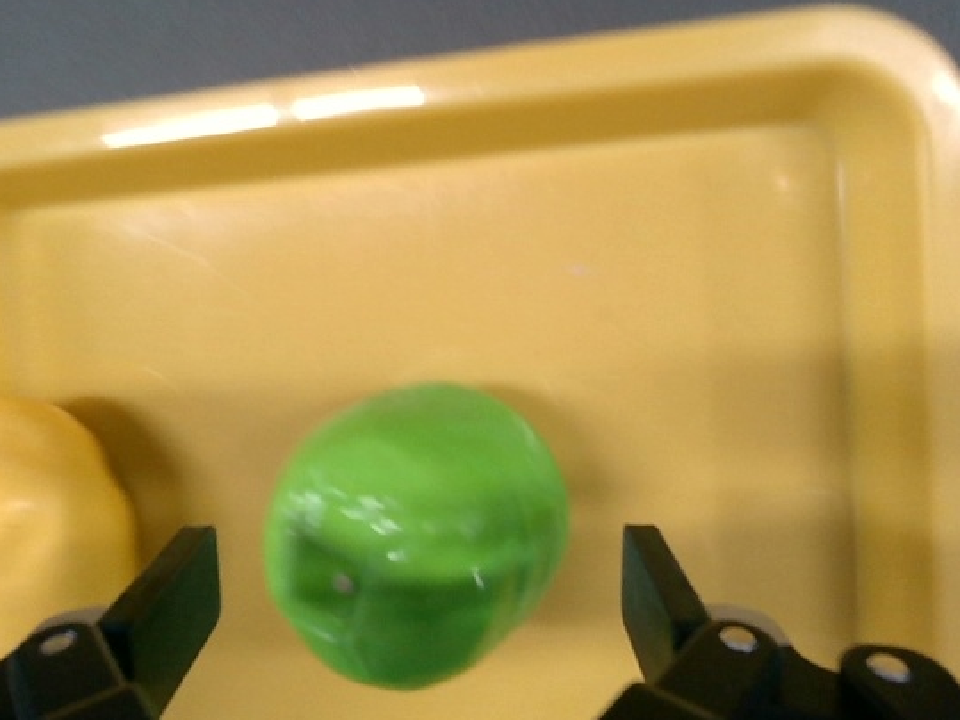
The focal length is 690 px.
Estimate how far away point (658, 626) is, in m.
0.120
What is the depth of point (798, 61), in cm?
17.7
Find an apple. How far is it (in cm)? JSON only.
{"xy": [417, 531], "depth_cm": 15.2}
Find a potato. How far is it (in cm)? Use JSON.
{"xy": [6, 517], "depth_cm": 19.2}
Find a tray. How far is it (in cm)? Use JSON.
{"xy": [465, 111], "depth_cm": 19.6}
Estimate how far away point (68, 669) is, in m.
0.099
